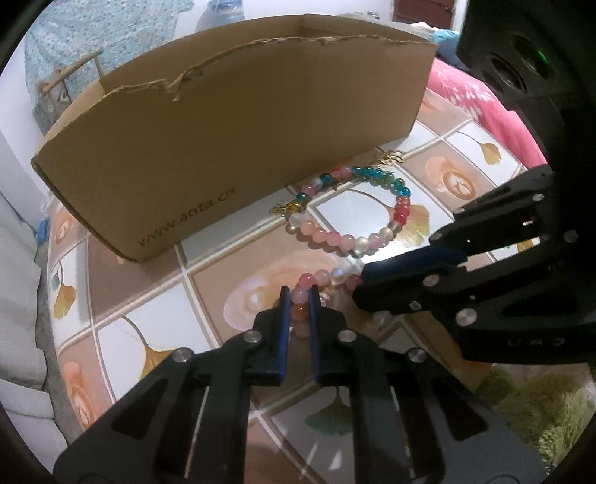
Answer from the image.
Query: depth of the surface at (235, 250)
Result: About 0.150 meters.
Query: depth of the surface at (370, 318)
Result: About 0.124 meters.
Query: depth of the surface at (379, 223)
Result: About 0.160 meters.
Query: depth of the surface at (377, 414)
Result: About 0.044 meters.
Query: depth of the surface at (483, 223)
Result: About 0.087 meters.
